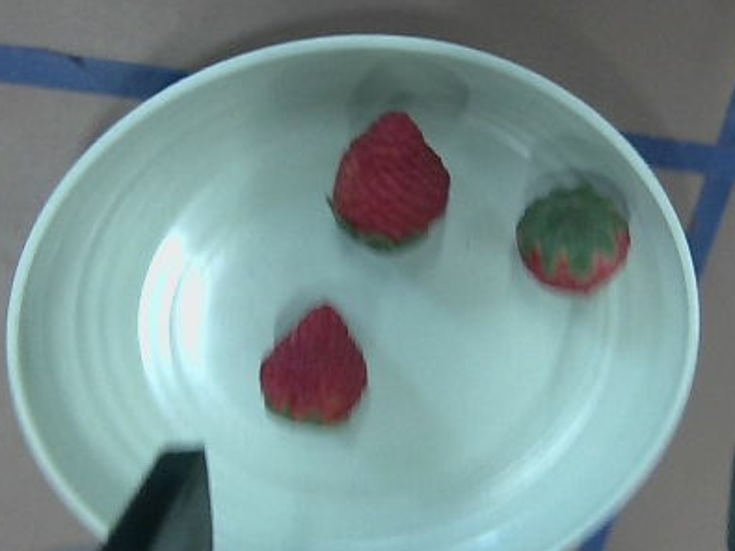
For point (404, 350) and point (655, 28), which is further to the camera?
point (404, 350)

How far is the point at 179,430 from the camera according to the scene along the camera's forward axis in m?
0.28

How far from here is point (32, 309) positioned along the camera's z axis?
239 mm

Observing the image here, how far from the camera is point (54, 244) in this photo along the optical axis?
0.759 feet

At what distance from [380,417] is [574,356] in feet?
0.21

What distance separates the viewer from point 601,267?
24.4 cm

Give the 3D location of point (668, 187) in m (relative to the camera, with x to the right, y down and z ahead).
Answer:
(0.091, -0.027, 0.260)

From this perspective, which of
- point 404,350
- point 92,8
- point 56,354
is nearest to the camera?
point 92,8

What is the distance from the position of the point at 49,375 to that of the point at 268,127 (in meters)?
0.09

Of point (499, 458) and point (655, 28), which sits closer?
point (655, 28)

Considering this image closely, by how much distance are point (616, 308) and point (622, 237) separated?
0.094 feet

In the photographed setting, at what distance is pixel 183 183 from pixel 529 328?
114 mm

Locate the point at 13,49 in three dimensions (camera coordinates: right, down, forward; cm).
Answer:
(-9.3, -5.9, 23.2)

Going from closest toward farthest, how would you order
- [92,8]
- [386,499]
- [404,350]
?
[92,8] < [404,350] < [386,499]

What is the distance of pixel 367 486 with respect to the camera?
291 mm

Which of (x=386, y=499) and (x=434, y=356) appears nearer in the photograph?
(x=434, y=356)

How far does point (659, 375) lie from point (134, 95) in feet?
0.57

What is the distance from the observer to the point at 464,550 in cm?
29.5

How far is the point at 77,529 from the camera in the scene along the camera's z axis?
0.980ft

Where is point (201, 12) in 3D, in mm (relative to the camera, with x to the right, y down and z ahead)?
(-43, -69, 230)

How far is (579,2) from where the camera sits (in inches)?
9.23

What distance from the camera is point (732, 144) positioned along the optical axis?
25.4 centimetres

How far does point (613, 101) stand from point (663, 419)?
99 millimetres
